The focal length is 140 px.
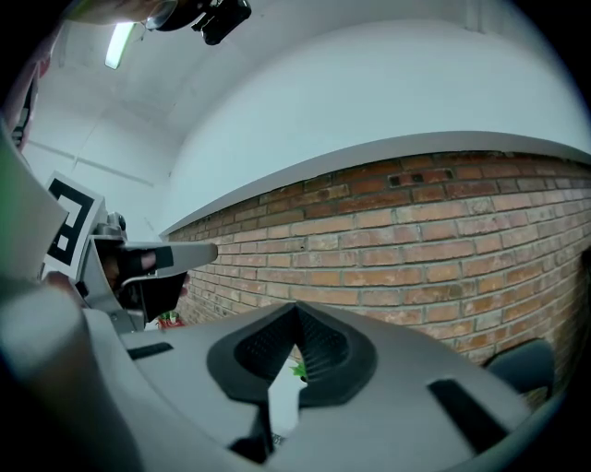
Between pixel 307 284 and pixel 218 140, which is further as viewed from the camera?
pixel 218 140

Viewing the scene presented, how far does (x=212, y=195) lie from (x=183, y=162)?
3.963 feet

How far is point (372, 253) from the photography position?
0.37m

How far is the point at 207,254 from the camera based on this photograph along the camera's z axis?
0.447 feet

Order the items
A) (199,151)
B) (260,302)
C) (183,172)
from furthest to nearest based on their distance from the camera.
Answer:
1. (183,172)
2. (199,151)
3. (260,302)

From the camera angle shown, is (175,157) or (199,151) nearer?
(199,151)

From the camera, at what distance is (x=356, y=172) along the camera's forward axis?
1.409 ft

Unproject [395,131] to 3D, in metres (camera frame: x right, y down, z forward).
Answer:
(0.250, -0.260, 0.258)

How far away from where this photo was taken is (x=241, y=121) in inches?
25.69

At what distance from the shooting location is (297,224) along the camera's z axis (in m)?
0.51

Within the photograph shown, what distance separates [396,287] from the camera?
322 mm

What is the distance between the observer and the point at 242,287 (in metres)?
0.60

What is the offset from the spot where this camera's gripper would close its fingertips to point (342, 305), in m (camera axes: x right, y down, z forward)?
(0.147, 0.164, 0.281)

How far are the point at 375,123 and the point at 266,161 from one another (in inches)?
14.35

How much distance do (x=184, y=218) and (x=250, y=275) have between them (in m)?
0.70

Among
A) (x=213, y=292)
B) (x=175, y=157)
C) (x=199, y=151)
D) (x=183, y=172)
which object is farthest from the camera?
(x=175, y=157)

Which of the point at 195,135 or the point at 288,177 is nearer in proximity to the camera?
the point at 288,177

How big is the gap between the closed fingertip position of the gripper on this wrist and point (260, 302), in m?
0.51

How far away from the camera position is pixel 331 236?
44.2 cm

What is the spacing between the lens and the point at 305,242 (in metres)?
0.49

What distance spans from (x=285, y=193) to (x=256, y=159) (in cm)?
18.0

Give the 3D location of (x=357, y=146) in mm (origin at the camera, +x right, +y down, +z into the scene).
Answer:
(159, -230, 308)

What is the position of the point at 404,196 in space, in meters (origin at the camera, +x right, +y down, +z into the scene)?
(0.320, -0.113, 0.347)

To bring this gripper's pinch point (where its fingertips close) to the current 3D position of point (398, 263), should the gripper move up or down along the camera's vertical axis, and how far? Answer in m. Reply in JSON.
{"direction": "down", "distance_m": 0.026}

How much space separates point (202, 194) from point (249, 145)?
39.9 centimetres

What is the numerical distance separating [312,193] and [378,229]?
0.26m

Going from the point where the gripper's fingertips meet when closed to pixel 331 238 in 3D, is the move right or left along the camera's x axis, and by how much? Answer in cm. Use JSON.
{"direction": "right", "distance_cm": 12.2}
